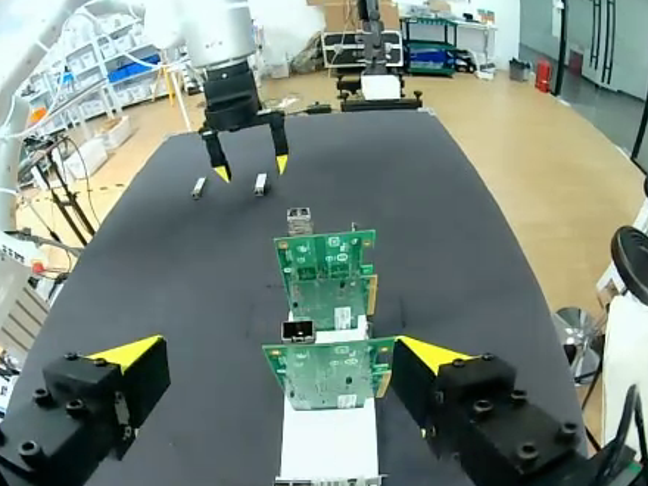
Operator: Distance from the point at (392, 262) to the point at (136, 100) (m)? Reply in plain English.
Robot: The distance separating the point at (136, 100) and the point at (392, 262) is roughly 4.844 meters.
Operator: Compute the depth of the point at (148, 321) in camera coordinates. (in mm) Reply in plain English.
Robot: Measured from the camera, the point at (148, 321) is 324 millimeters away.
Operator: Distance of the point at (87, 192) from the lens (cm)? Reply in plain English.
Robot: The camera is separated from the point at (87, 192) by 209.7 centimeters.
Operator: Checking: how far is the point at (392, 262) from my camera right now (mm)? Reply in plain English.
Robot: The range from the camera to the point at (392, 262) is 365 millimeters.
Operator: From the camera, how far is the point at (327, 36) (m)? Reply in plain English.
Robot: Along the camera's viewing axis, the point at (327, 36) is 2.575 meters out.
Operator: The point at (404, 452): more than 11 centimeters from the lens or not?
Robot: Yes.
